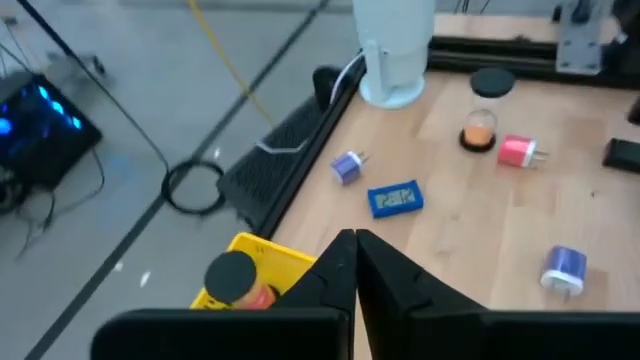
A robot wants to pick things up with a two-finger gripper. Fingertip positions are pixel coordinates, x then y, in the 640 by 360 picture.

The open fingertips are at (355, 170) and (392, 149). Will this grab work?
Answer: No

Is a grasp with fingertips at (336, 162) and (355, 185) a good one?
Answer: Yes

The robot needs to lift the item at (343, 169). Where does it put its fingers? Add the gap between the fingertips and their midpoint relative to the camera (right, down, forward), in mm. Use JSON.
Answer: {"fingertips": [[330, 183], [365, 161]], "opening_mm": 56, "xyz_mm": [34, -14, 432]}

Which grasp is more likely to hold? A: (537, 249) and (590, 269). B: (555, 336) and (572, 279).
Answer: A

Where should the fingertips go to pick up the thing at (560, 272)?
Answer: [[524, 257], [600, 286]]

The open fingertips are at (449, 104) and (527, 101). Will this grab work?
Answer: Yes

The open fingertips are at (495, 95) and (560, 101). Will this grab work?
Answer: No

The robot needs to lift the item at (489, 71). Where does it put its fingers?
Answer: [[457, 96], [518, 104]]

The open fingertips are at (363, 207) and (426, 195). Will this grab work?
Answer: Yes

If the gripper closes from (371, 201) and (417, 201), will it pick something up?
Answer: No

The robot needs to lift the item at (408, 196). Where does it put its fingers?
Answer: [[389, 183], [399, 221]]

